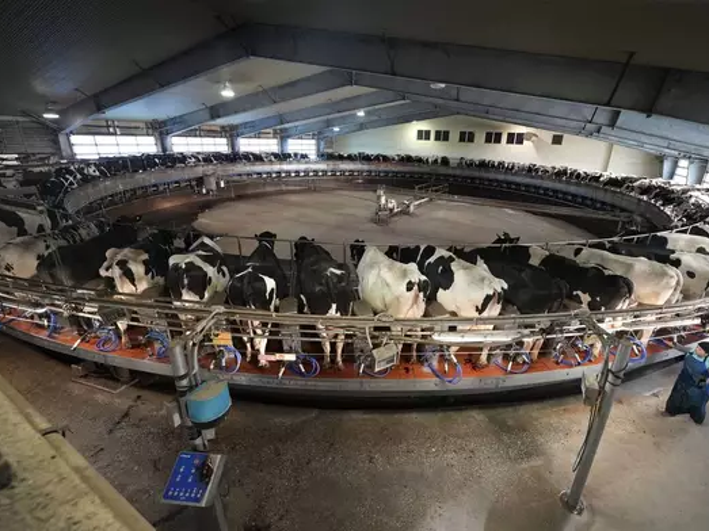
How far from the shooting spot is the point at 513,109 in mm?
12359

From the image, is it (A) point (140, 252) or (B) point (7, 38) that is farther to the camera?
(B) point (7, 38)

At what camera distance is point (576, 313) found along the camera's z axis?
3472mm

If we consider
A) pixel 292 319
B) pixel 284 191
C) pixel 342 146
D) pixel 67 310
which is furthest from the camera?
pixel 342 146

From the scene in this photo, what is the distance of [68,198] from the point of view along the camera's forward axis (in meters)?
11.3

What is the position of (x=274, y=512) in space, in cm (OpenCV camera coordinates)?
(-78, 247, 389)

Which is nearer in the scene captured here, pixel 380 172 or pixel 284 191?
pixel 284 191

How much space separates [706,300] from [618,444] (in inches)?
79.9

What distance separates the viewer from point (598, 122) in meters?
11.4

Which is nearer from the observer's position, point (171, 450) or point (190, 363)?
point (190, 363)

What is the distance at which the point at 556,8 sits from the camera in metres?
4.67

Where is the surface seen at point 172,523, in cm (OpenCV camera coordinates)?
(-174, 250, 385)

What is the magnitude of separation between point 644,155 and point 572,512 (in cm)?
2557

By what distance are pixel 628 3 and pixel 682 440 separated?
5.27 meters

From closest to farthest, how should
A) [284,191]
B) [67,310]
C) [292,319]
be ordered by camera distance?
[292,319], [67,310], [284,191]

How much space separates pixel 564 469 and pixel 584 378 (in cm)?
154

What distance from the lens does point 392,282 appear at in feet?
17.4

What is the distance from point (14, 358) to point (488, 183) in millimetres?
19515

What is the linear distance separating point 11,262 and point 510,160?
82.1 ft

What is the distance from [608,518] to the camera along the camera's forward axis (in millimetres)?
3670

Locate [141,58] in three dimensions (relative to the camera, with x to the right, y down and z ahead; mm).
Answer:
(-5625, -5516, 10682)

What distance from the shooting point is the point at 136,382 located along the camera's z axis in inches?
225

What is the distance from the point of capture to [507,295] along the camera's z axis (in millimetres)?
5356
